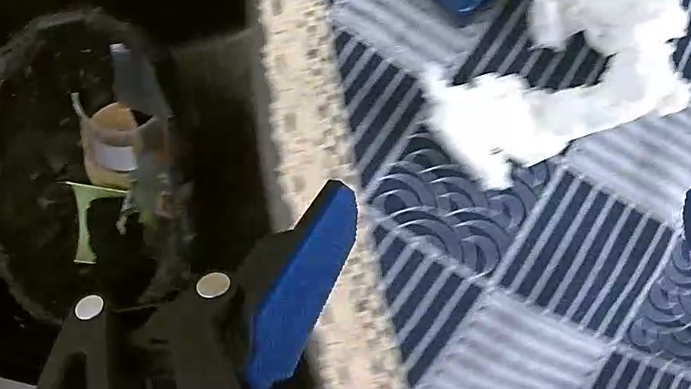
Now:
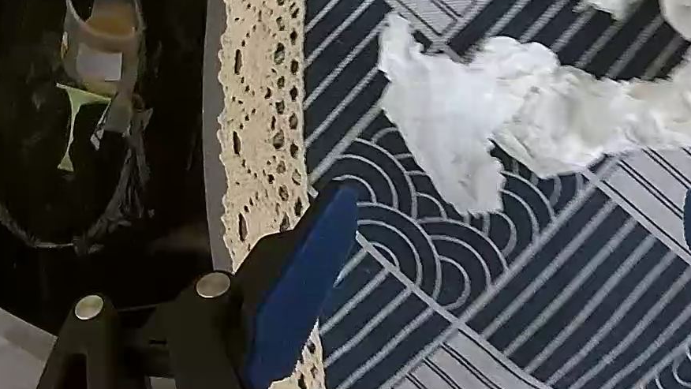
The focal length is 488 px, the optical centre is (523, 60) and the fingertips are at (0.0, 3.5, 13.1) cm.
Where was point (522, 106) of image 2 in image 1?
[508, 118]
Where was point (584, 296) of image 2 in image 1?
[574, 248]
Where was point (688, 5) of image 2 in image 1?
[604, 33]
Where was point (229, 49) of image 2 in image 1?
[280, 114]
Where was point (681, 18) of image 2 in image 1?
[601, 42]
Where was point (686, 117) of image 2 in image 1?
[618, 106]
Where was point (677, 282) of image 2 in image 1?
[638, 228]
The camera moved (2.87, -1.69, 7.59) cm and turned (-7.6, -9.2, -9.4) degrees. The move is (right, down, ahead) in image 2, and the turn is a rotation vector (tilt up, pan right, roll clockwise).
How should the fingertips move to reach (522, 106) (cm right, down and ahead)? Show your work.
In image 1: (508, 118)
Lens distortion: small
With the camera's turn undone = (508, 118) rotated by (7.6, 9.2, 9.4) degrees = (582, 57)
Shift in x = 582 - 522 = 60 px
Pixels from centre = 582 - 523 = 59 px
Depth = (focal length × move right - pixels from centre × move ahead) / shift = (488 × 2.87 - 59 × 7.59) / 60 = (1400.56 - 447.81) / 60 = 952.75 / 60 = 15.9 cm
Right of the camera = (x - centre x) × depth / focal length = (522 - 523) × 15.9 / 488 = 0.0 cm
Down from the camera = (y - centre y) × depth / focal length = (106 - 60) × 15.9 / 488 = 1.5 cm
From the fingertips = (right, down, depth) - fingertips = (0.0, 1.5, 15.9) - (0.0, 3.5, 13.1) = (0.0, -2.0, 2.8) cm
Would the fingertips close on that exact spot? no
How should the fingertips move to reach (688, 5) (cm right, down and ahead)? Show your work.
In image 1: (604, 33)
Lens distortion: too large to triangulate
Depth by eye ≈ 15.0 cm
Right of the camera ≈ 5.3 cm
Down from the camera ≈ -1.8 cm
From the fingertips = (right, down, depth) - fingertips = (5.3, -1.8, 15.0) - (0.0, 3.5, 13.1) = (5.3, -5.3, 1.9) cm
Would the fingertips close on that exact spot? no
